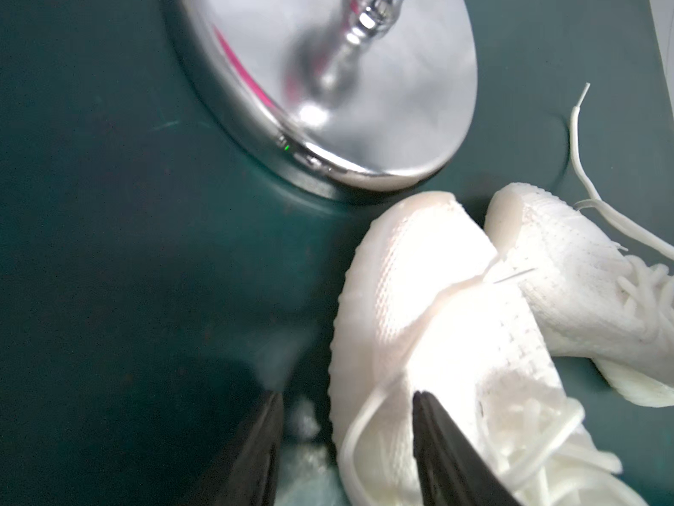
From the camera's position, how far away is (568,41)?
26.5 cm

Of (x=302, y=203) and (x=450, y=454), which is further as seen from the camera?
(x=302, y=203)

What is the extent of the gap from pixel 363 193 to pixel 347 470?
92 mm

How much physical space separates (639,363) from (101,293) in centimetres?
25.2

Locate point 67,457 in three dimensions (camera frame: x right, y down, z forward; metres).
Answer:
(-0.071, 0.050, 0.079)

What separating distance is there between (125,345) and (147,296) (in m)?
0.014

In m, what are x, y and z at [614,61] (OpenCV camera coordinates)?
(0.336, -0.216, 0.327)

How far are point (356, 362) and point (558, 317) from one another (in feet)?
0.385

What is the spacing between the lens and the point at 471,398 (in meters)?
0.101

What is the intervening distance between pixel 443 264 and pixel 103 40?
0.430 ft

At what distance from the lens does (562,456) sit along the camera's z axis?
0.319ft

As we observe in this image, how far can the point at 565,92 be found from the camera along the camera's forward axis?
25.0cm

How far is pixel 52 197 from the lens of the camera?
0.081 m

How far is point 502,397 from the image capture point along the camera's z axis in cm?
10.4

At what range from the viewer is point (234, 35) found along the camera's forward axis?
8.7 centimetres

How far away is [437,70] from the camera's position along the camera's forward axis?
134 millimetres

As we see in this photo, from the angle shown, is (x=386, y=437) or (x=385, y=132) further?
(x=385, y=132)

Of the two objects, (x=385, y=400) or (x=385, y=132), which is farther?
(x=385, y=132)

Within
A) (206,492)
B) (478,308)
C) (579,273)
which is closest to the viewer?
(206,492)

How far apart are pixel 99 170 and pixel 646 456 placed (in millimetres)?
448

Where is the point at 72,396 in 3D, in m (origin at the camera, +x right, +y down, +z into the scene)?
(-0.071, 0.036, 0.080)

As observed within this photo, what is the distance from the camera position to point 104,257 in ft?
0.281

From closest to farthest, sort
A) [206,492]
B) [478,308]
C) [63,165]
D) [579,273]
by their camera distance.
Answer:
[206,492], [63,165], [478,308], [579,273]
